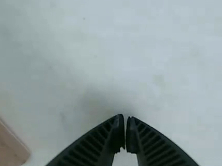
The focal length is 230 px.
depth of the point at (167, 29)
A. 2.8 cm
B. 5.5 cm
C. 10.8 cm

C. 10.8 cm

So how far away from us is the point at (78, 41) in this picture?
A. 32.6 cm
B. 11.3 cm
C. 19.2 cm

B. 11.3 cm

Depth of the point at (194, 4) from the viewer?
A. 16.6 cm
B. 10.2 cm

B. 10.2 cm

